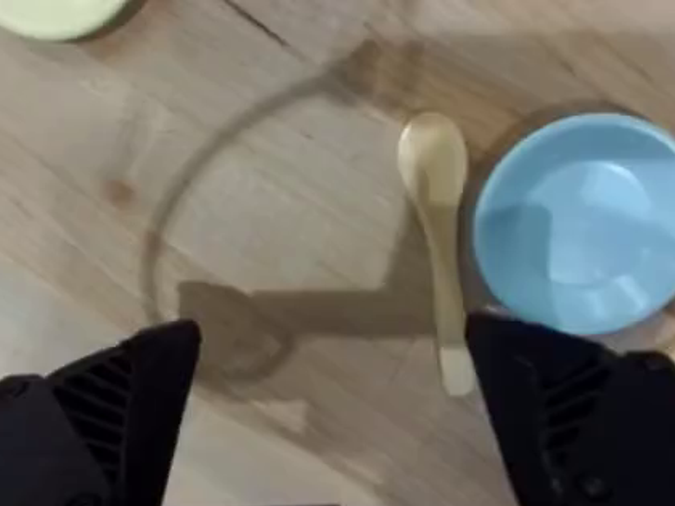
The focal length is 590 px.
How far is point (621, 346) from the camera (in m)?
0.228
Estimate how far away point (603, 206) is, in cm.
20.8
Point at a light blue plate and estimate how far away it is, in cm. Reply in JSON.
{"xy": [590, 225], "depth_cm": 21.1}
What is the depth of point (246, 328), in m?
0.245
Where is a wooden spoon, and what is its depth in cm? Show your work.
Location: (434, 150)
Endpoints: (431, 113), (440, 373)
Apparent size = √((440 - 431)² + (373 - 113)²) = 260 px
True size ≈ 10.2 cm
Distance from the camera = focal length · true size / apparent size = 590 · 10.2 / 260 = 23.1 cm
